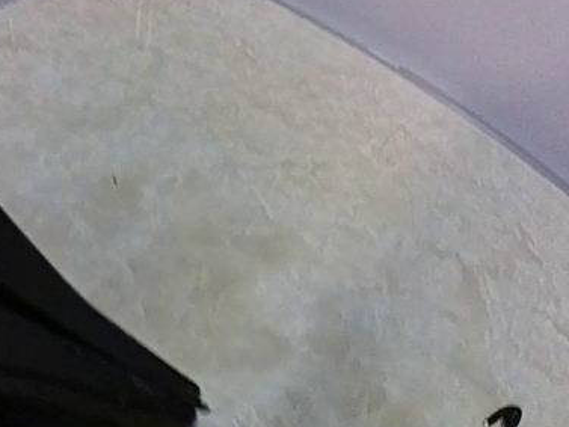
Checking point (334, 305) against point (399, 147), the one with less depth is point (334, 305).
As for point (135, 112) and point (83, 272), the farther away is point (135, 112).
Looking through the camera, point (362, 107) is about 518 mm away.
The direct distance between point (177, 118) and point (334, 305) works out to 212 mm.
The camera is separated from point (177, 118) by 441 mm.
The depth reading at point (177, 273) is 348 mm.
